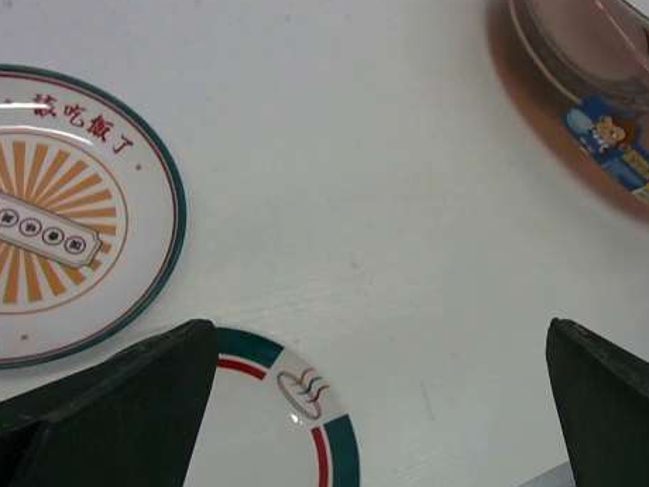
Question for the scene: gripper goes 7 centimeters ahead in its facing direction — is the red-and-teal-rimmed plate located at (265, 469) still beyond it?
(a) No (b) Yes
a
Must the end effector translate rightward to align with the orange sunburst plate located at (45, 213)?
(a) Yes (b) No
b
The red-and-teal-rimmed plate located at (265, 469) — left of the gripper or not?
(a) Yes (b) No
a
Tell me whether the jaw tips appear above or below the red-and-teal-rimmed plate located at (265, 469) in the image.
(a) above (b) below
a
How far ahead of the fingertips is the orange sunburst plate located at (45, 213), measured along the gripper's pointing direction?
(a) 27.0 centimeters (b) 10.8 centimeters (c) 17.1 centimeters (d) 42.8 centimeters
c
